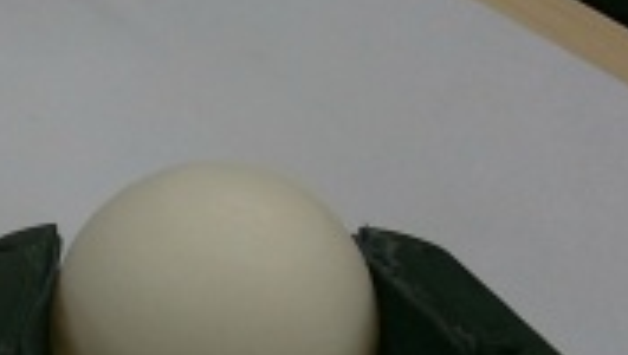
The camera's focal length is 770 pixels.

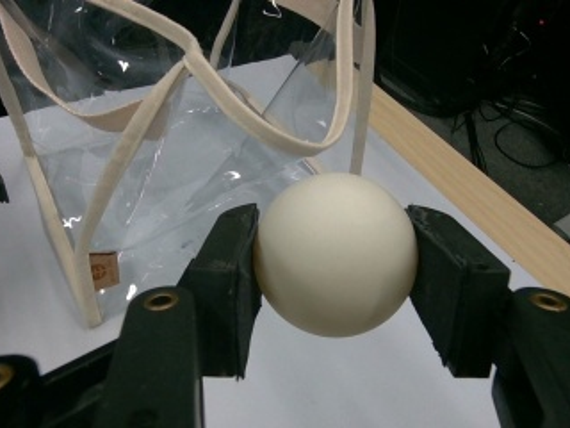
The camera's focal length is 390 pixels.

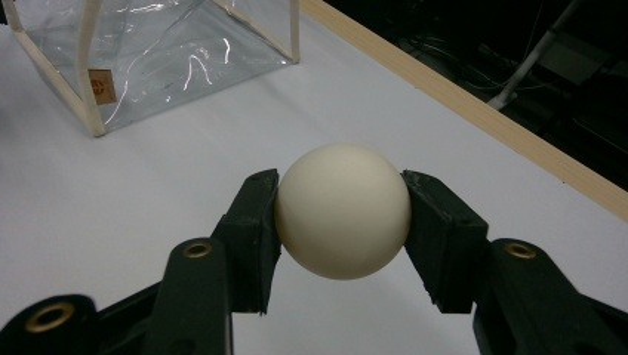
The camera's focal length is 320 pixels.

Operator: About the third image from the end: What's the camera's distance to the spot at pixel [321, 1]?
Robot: ~0.394 m
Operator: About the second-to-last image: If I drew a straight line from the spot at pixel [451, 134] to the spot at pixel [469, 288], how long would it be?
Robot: ~1.599 m
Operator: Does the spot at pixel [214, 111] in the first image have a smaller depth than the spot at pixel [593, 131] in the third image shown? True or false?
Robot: true
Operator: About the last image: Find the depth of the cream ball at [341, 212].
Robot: ~0.083 m
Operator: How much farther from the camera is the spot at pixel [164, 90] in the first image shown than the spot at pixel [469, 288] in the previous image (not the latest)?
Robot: 0.250 m
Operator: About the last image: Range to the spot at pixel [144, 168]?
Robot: ~0.281 m
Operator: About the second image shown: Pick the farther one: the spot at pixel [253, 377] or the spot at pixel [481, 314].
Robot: the spot at pixel [253, 377]
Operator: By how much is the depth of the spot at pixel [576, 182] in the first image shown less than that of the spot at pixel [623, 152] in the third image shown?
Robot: 0.436 m
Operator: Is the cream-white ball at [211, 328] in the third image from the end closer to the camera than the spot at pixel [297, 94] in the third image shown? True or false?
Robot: true
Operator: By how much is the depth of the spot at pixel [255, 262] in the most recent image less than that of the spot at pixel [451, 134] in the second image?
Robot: 1.430 m
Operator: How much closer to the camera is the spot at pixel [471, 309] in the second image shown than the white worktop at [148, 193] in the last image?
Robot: 0.195 m
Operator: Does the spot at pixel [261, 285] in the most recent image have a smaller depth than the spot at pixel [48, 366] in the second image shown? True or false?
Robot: true
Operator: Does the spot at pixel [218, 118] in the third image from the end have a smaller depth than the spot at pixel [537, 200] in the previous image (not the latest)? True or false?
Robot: true
